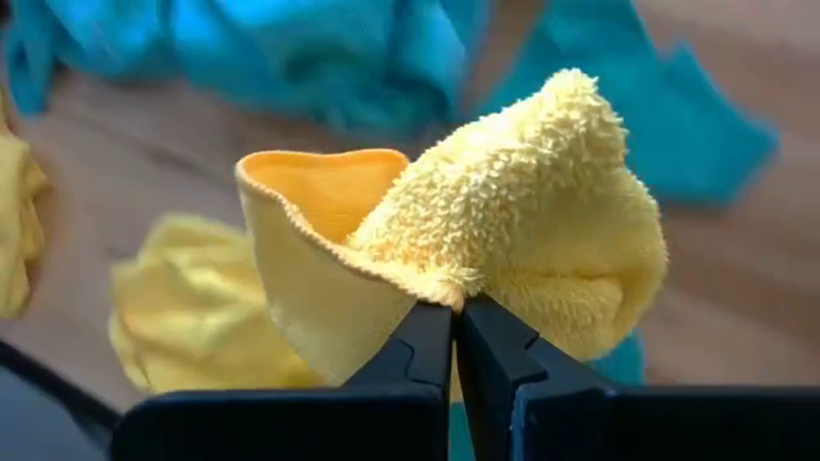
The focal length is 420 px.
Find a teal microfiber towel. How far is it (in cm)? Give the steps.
Pixel: (701, 147)
Endpoints: (524, 43), (769, 158)
Span in the image = √((769 − 524)² + (158 − 43)²) = 271 px
True span ≈ 19.2 cm
Depth = focal length × true span / span in the image = 420 × 19.2 / 271 = 29.8 cm
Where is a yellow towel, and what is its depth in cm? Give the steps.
Pixel: (23, 185)
Endpoints: (23, 142), (23, 306)
Span in the image = 306 − 142 = 164 px
True span ≈ 15.8 cm
Depth = focal length × true span / span in the image = 420 × 15.8 / 164 = 40.5 cm
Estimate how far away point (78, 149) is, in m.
0.403
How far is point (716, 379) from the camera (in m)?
0.285
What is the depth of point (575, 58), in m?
0.307
